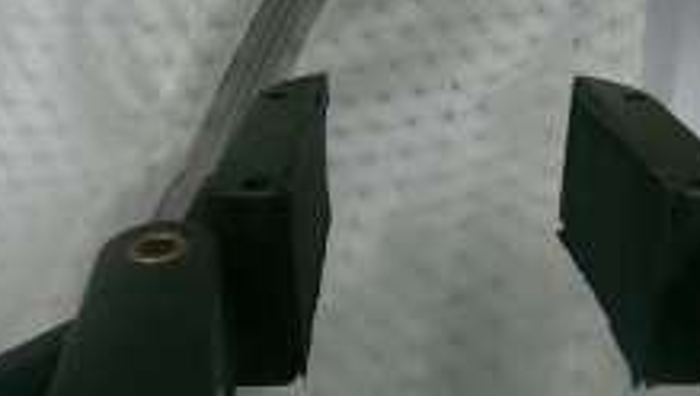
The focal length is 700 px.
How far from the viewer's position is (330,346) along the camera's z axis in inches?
5.10

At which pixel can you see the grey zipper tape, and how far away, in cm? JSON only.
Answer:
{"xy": [276, 7], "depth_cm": 12.9}

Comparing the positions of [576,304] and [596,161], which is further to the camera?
[576,304]

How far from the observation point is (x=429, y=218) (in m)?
0.130

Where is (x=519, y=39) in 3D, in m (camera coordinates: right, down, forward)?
(0.034, -0.031, 0.135)

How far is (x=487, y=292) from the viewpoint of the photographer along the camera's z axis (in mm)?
129

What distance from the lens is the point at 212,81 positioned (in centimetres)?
13.2

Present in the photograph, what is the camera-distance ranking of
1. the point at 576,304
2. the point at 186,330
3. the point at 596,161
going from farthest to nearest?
the point at 576,304 → the point at 596,161 → the point at 186,330

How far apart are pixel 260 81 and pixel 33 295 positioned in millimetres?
55

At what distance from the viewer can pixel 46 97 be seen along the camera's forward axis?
0.144m

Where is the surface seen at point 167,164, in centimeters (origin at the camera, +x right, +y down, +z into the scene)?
(-3.4, -0.6, 13.3)

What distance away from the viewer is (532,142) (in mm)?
129

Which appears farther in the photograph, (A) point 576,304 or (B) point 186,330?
(A) point 576,304

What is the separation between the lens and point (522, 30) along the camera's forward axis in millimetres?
135

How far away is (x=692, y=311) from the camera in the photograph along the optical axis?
0.242 feet

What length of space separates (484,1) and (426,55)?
0.64 inches

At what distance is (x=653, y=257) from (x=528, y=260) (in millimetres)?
50

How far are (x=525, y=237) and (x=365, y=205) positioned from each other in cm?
3.0
